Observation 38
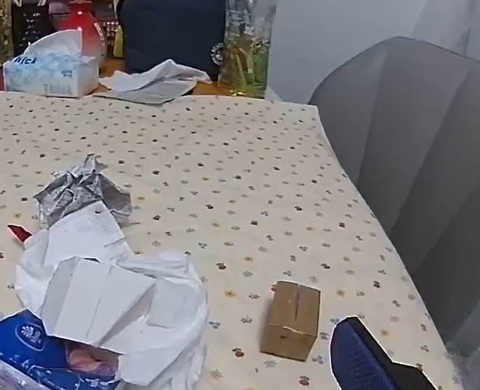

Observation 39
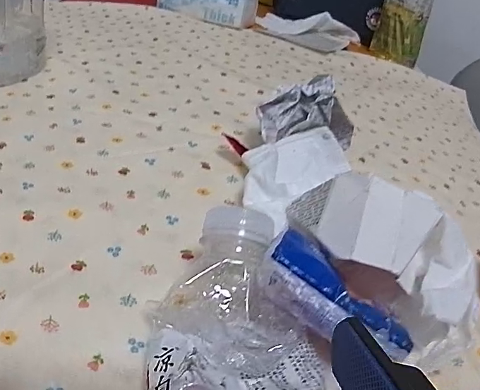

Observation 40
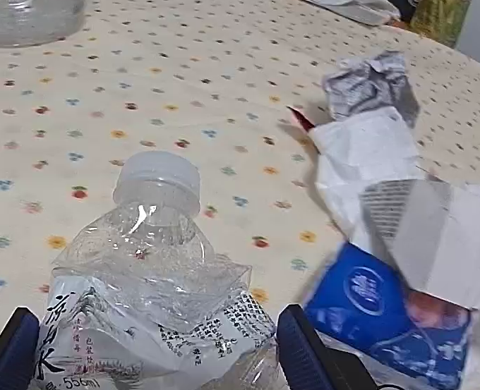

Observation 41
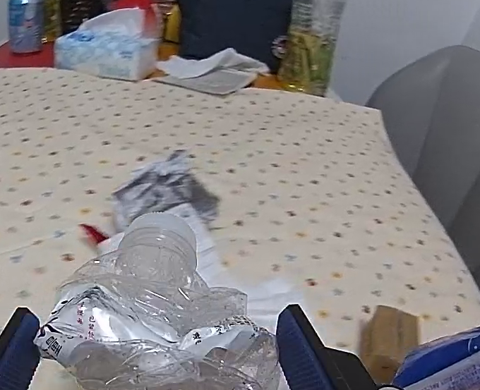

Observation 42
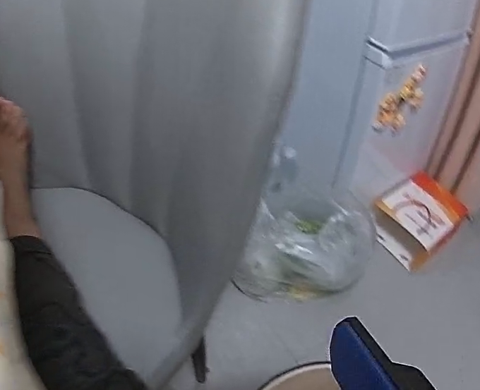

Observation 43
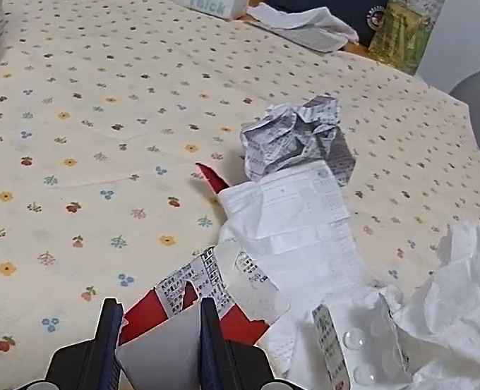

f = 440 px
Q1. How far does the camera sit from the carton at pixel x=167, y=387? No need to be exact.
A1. 103 mm

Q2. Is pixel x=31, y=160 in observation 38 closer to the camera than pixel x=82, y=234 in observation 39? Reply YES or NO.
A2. NO

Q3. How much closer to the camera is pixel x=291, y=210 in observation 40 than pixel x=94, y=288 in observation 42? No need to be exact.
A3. 300 mm

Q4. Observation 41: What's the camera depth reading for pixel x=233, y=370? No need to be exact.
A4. 110 mm

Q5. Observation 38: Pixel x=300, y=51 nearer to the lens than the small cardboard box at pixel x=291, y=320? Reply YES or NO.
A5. NO

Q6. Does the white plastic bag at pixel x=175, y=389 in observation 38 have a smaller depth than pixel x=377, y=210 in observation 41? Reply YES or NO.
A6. YES

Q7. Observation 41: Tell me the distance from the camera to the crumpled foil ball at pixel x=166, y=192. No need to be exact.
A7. 293 mm

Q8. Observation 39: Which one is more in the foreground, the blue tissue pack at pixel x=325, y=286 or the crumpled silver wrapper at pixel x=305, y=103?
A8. the blue tissue pack

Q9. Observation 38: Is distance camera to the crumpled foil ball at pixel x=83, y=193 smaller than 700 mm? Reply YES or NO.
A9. YES

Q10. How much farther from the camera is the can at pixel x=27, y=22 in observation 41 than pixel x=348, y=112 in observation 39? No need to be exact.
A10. 214 mm

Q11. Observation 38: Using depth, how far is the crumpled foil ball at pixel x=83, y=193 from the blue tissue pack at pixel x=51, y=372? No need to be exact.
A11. 164 mm

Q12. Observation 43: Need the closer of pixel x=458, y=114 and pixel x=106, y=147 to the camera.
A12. pixel x=106, y=147

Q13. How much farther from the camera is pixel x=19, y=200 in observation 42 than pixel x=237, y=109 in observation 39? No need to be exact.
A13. 129 mm

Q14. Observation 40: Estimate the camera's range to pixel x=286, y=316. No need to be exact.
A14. 114 mm

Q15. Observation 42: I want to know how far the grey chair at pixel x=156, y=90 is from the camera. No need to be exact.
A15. 512 mm

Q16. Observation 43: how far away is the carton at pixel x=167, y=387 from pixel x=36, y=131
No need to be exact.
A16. 207 mm

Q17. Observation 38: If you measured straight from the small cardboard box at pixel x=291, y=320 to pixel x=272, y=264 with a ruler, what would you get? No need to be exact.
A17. 92 mm

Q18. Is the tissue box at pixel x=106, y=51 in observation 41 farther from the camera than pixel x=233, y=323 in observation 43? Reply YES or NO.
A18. YES

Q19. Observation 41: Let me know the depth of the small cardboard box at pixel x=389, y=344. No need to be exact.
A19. 242 mm

